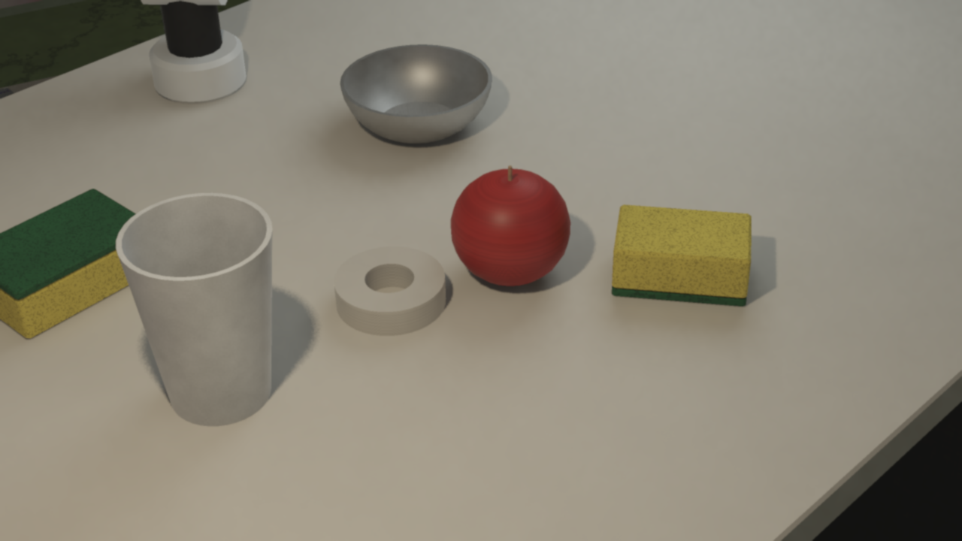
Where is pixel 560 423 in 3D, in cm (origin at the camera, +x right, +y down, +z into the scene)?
(4.6, 8.9, 81.1)

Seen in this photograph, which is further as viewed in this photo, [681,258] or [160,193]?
[160,193]

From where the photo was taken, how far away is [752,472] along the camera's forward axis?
77.6 centimetres

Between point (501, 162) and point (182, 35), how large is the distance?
0.28 meters

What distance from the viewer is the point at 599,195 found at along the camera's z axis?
100.6cm

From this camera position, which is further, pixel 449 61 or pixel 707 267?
pixel 449 61

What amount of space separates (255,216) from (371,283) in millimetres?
137

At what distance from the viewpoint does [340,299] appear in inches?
34.76

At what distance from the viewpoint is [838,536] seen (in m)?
1.73

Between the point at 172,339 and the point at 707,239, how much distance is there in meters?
0.34

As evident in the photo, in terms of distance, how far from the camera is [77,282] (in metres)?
0.89

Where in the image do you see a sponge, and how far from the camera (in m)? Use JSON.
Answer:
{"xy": [682, 255], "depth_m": 0.882}

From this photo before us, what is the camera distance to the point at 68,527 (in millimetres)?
751

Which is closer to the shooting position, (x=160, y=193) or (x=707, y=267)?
(x=707, y=267)

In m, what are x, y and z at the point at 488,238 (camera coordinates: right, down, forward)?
(0.004, -0.020, 0.876)

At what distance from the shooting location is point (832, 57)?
117.2 cm

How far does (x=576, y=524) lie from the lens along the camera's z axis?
2.449ft

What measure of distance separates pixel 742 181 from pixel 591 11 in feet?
0.99
